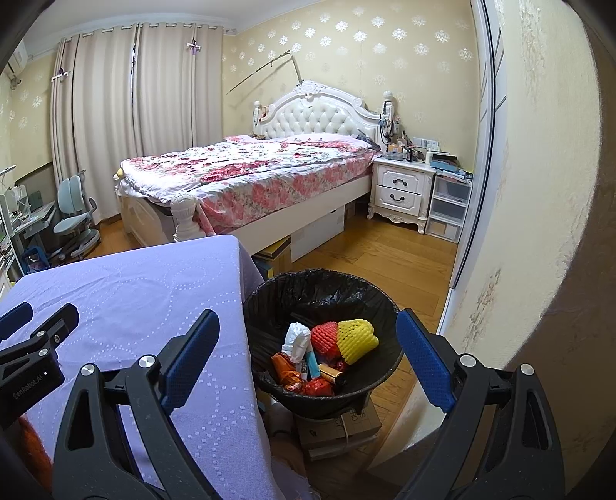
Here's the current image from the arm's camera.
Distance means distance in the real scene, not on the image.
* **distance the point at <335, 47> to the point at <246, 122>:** 170.4 cm
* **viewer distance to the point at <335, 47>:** 191.3 cm
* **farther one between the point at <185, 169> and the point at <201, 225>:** the point at <185, 169>
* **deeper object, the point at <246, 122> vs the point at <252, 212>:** the point at <246, 122>
